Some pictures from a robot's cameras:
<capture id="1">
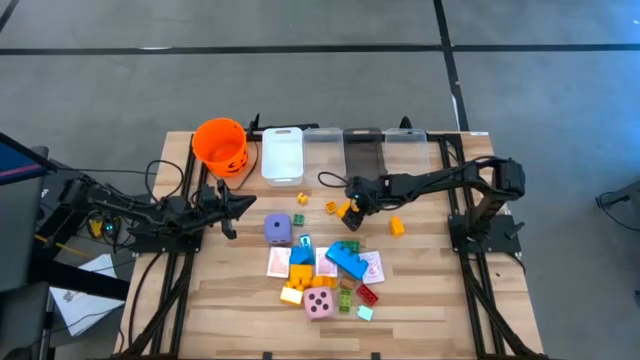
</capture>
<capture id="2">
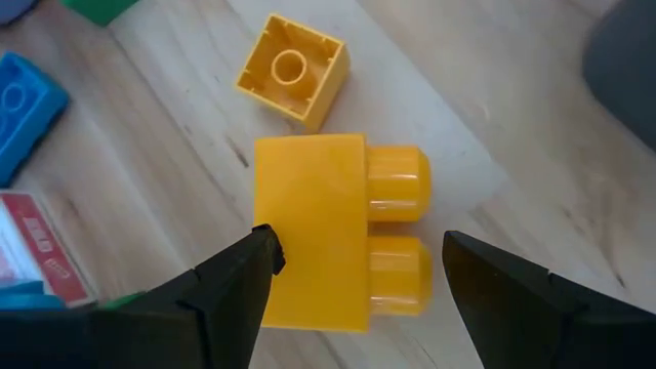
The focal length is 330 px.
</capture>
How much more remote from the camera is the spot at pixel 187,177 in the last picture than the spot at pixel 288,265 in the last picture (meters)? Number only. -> 0.044
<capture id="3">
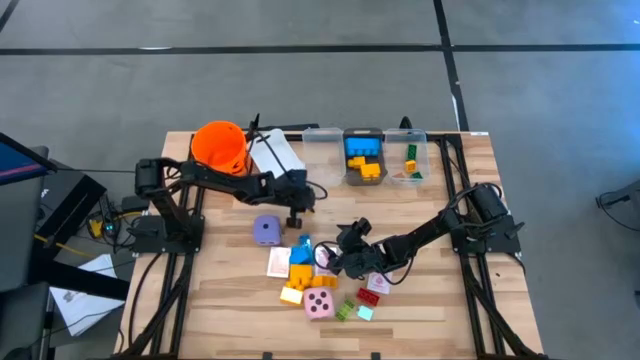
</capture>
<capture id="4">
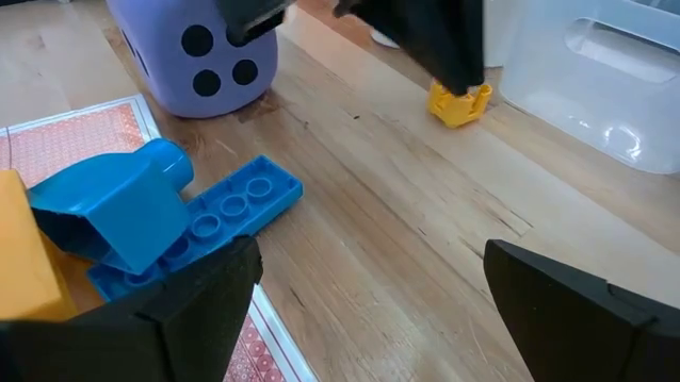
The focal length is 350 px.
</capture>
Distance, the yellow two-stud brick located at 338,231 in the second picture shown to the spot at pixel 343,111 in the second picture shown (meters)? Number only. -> 0.057
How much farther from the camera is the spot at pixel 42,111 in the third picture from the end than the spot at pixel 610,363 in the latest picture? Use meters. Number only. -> 0.092
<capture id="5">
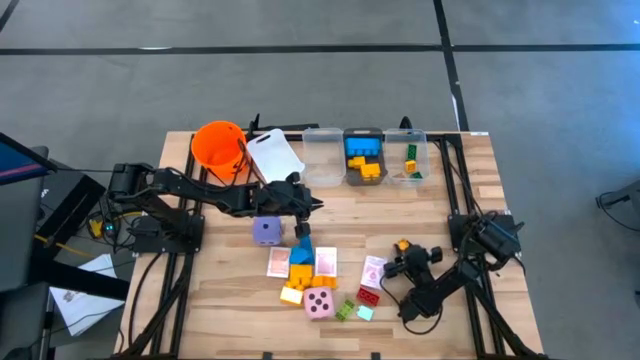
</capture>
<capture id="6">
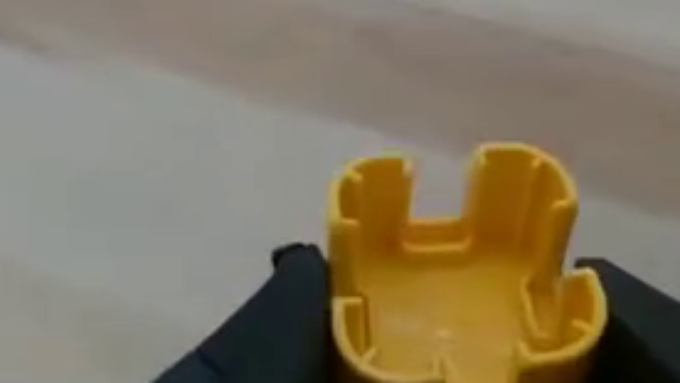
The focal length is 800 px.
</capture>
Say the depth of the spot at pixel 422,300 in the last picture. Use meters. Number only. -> 0.112
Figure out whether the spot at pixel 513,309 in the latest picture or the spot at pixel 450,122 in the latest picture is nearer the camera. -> spot at pixel 513,309 in the latest picture
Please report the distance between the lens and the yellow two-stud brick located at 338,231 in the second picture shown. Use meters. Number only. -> 0.103
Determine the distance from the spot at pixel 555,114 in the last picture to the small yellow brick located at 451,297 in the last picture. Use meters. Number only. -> 0.045
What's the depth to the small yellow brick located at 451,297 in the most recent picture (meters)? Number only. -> 0.112
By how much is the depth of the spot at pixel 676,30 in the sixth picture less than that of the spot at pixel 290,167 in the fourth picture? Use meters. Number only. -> 0.050
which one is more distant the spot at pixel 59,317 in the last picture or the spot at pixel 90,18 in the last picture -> spot at pixel 90,18 in the last picture
